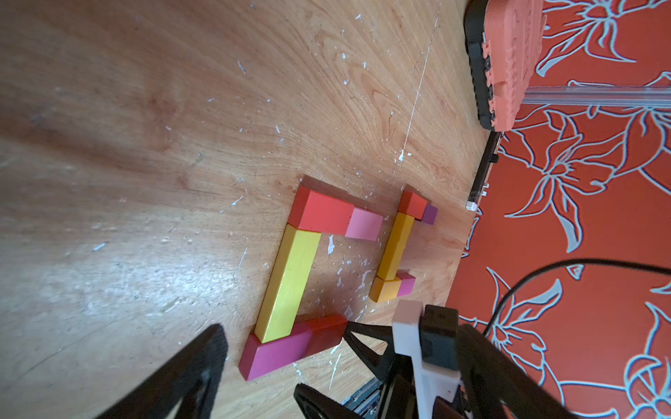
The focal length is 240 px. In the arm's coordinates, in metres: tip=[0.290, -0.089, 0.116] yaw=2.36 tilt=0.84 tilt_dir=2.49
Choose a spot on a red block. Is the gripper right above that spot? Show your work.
Red block: pixel (320, 213)
Where the gripper would land: (230, 245)
Error right in the image ≈ 0.069 m
Error up in the image ≈ 0.005 m
Image right, in the arm's axes = (cos(yaw), sin(yaw)) = (cos(2.36), sin(2.36)) = (-0.710, 0.704)
Image up, in the arm's axes = (-sin(yaw), cos(yaw)) = (-0.704, -0.710)
Move = error right × image right + error up × image up = 0.069 × (-0.710, 0.704) + 0.005 × (-0.704, -0.710) = (-0.053, 0.045) m
Target = tip + move = (0.290, -0.089) + (-0.053, 0.045) = (0.237, -0.044) m
Distance to move = √((-0.053)² + 0.045²) = 0.070 m
Lined up (within 0.02 m)? 0.070 ≥ 0.02, so no
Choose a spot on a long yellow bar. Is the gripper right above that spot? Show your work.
Long yellow bar: pixel (299, 243)
Where the gripper would land: (230, 245)
Error right in the image ≈ 0.047 m
Error up in the image ≈ -0.014 m
Image right, in the arm's axes = (cos(yaw), sin(yaw)) = (cos(2.36), sin(2.36)) = (-0.710, 0.704)
Image up, in the arm's axes = (-sin(yaw), cos(yaw)) = (-0.704, -0.710)
Move = error right × image right + error up × image up = 0.047 × (-0.710, 0.704) + (-0.014) × (-0.704, -0.710) = (-0.024, 0.043) m
Target = tip + move = (0.290, -0.089) + (-0.024, 0.043) = (0.266, -0.046) m
Distance to move = √((-0.024)² + 0.043²) = 0.049 m
Lined up (within 0.02 m)? 0.049 ≥ 0.02, so no
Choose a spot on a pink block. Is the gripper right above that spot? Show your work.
Pink block: pixel (364, 226)
Where the gripper would land: (230, 245)
Error right in the image ≈ 0.131 m
Error up in the image ≈ -0.029 m (as if seen from straight overhead; perspective puts the point's pixel above the landing spot)
Image right, in the arm's axes = (cos(yaw), sin(yaw)) = (cos(2.36), sin(2.36)) = (-0.710, 0.704)
Image up, in the arm's axes = (-sin(yaw), cos(yaw)) = (-0.704, -0.710)
Move = error right × image right + error up × image up = 0.131 × (-0.710, 0.704) + (-0.029) × (-0.704, -0.710) = (-0.073, 0.113) m
Target = tip + move = (0.290, -0.089) + (-0.073, 0.113) = (0.217, 0.024) m
Distance to move = √((-0.073)² + 0.113²) = 0.135 m
Lined up (within 0.02 m)? 0.135 ≥ 0.02, so no
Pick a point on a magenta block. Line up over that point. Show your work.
Magenta block: pixel (432, 211)
Where the gripper would land: (230, 245)
Error right in the image ≈ 0.311 m
Error up in the image ≈ -0.072 m (as if seen from straight overhead; perspective puts the point's pixel above the landing spot)
Image right, in the arm's axes = (cos(yaw), sin(yaw)) = (cos(2.36), sin(2.36)) = (-0.710, 0.704)
Image up, in the arm's axes = (-sin(yaw), cos(yaw)) = (-0.704, -0.710)
Move = error right × image right + error up × image up = 0.311 × (-0.710, 0.704) + (-0.072) × (-0.704, -0.710) = (-0.170, 0.270) m
Target = tip + move = (0.290, -0.089) + (-0.170, 0.270) = (0.120, 0.181) m
Distance to move = √((-0.170)² + 0.270²) = 0.319 m
Already lined up (within 0.02 m)? 0.319 ≥ 0.02, so no
